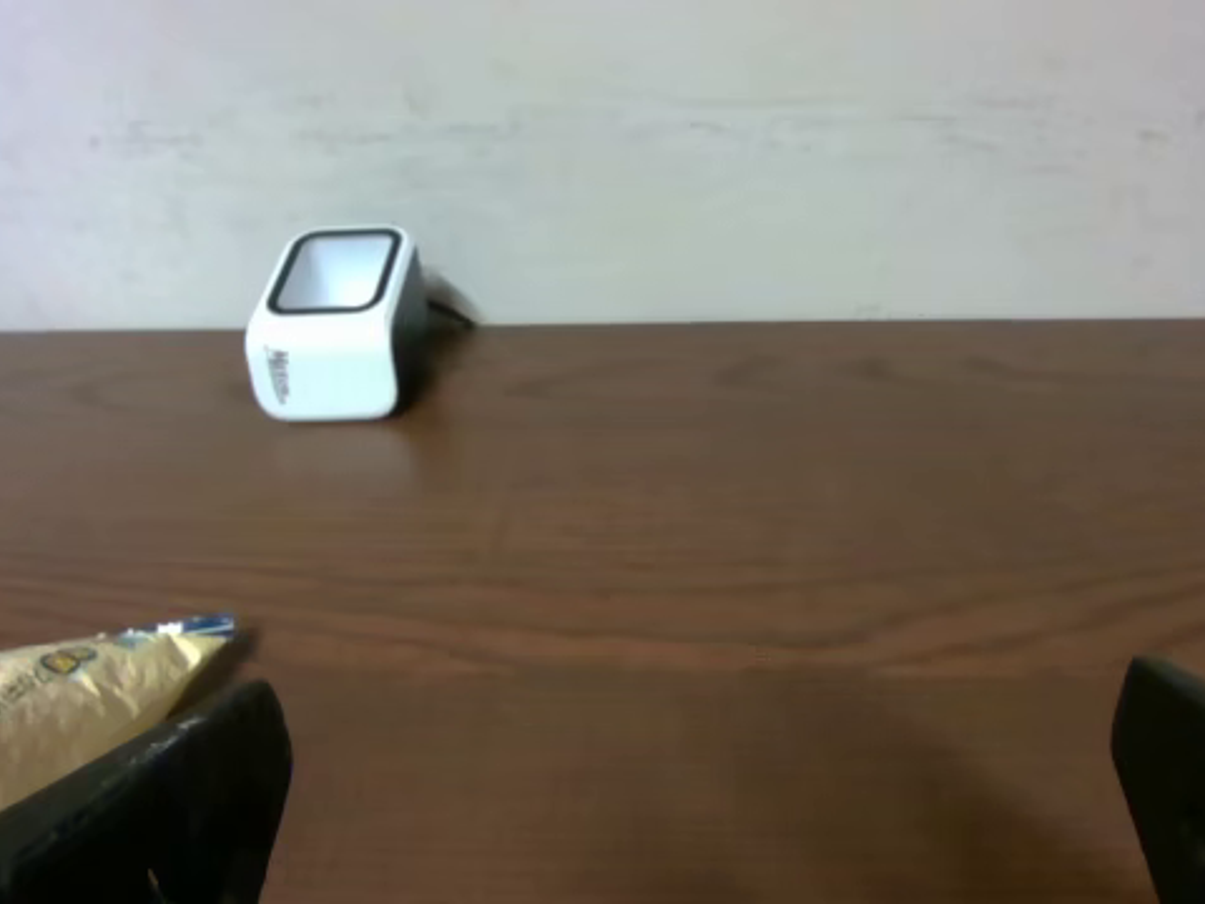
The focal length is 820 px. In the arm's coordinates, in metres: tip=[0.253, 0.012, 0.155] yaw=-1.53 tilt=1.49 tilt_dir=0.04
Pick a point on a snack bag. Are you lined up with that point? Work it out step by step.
Snack bag: pixel (6, 716)
Where the gripper would land, going straight down: below the image
Gap right in the image ≈ -0.218 m
Gap up in the image ≈ 0.112 m
Image right, in the arm's axes = (cos(yaw), sin(yaw)) = (cos(-1.53), sin(-1.53)) = (0.041, -0.999)
Image up, in the arm's axes = (-sin(yaw), cos(yaw)) = (0.999, 0.041)
Move = gap right × image right + gap up × image up = -0.218 × (0.041, -0.999) + 0.112 × (0.999, 0.041) = (0.103, 0.222) m
New position = tip + move = (0.253, 0.012) + (0.103, 0.222) = (0.356, 0.234) m
Length of the move = √(0.103² + 0.222²) = 0.245 m
Lined up (within 0.02 m)? 0.245 ≥ 0.02, so no
